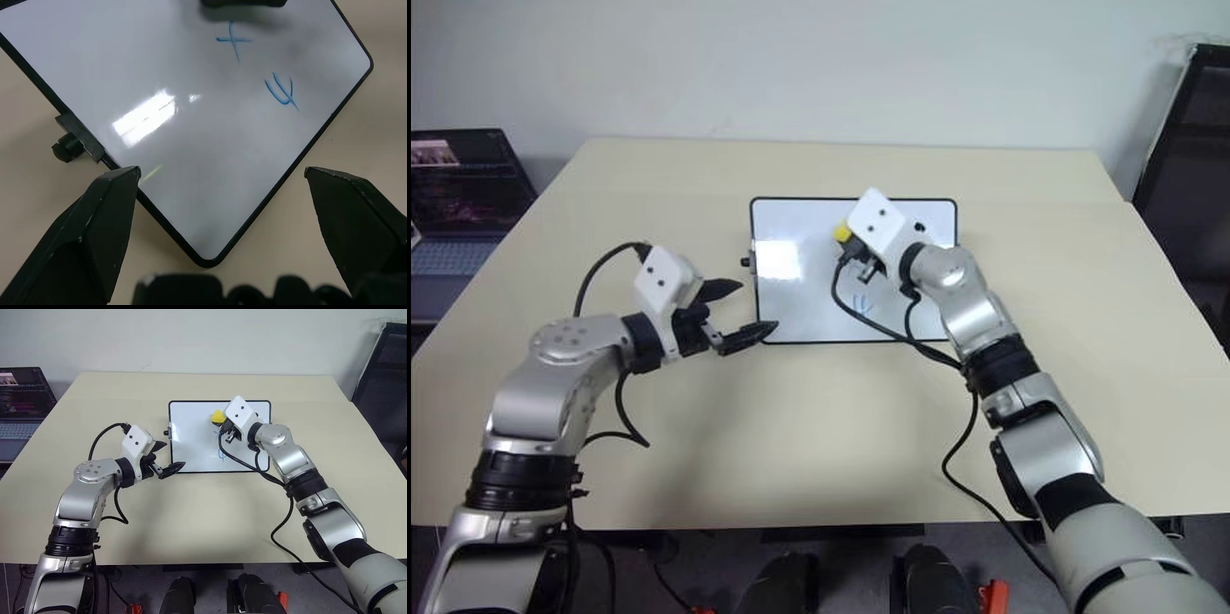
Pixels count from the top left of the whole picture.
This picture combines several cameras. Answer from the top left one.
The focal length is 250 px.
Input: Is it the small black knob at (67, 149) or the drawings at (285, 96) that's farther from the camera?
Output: Farther: the drawings
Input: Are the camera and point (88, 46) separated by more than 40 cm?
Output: no
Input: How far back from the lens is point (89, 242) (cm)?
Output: Roughly 6.0 cm.
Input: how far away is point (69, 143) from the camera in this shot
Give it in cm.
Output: About 13.3 cm from the camera.
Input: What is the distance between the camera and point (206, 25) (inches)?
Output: Looks like 7.4 in.
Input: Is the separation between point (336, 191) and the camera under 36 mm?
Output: no
